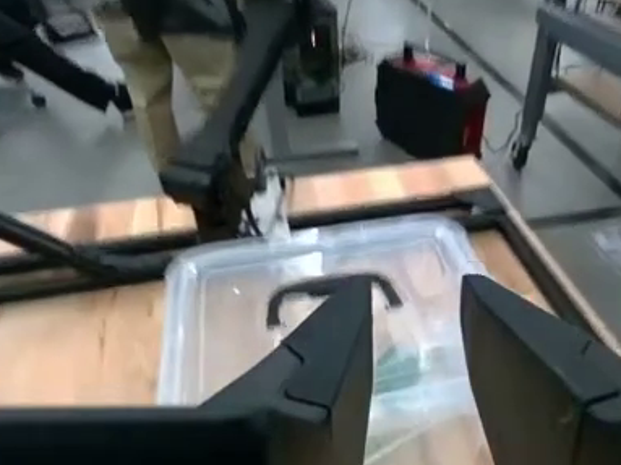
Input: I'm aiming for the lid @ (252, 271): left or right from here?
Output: left
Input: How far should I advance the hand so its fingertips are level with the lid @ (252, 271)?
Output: 0.326 m
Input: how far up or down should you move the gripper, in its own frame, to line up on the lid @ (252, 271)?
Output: down: 0.152 m
